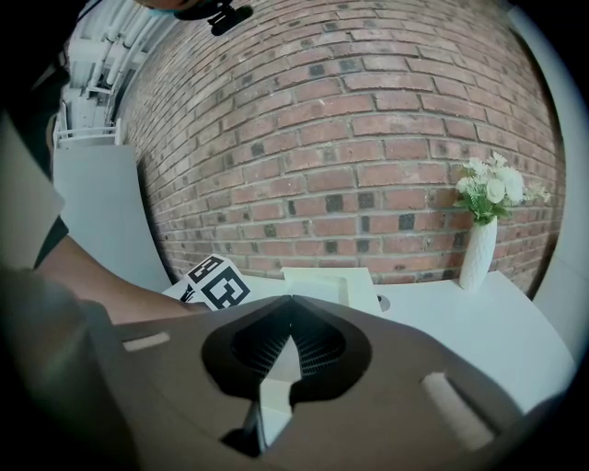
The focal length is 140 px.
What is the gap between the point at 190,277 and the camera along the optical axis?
0.176 meters

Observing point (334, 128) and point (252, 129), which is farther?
point (252, 129)

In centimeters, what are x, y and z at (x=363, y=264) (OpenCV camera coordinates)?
(19.3, 9.1, 35.5)

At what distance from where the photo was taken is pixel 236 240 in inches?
18.35

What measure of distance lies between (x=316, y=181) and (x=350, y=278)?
250 mm

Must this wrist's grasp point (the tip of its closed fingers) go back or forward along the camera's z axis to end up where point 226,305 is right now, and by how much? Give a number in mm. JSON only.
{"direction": "forward", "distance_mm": 60}

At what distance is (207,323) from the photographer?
0.057 meters

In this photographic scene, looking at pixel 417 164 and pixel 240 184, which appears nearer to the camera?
pixel 417 164

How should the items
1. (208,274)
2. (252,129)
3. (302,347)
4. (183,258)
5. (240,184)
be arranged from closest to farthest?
(302,347), (208,274), (252,129), (240,184), (183,258)

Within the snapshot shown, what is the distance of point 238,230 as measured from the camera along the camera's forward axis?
0.448 meters

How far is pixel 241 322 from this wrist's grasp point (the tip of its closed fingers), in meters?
0.049

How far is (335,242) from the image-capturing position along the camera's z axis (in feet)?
1.181

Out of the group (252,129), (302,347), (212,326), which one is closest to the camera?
(212,326)

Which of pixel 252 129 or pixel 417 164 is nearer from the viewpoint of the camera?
pixel 417 164

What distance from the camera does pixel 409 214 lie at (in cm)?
27.8

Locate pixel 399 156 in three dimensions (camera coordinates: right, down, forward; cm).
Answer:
(23.9, -16.9, 24.6)

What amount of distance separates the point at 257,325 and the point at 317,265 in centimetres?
34.9

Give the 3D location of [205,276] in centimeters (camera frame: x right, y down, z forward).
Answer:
(-12.1, 6.2, 16.8)

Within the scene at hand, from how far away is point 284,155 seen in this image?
32.6cm

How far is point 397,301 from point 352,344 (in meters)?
0.349

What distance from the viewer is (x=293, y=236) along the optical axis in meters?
0.392

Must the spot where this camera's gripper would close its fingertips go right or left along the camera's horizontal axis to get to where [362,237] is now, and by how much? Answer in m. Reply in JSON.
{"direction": "right", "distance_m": 0.182}

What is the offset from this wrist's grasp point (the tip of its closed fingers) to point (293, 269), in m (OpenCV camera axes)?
(0.005, 0.057, 0.292)

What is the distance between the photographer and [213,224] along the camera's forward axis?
47.9 cm

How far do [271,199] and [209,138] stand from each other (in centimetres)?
30.9

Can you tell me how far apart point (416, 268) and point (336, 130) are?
417 mm

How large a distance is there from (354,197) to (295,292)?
0.984 feet
